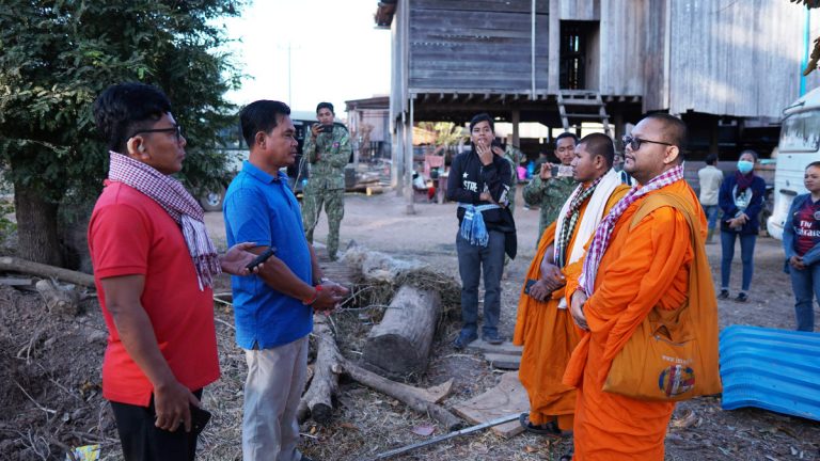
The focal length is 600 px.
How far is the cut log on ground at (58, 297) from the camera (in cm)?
491.4
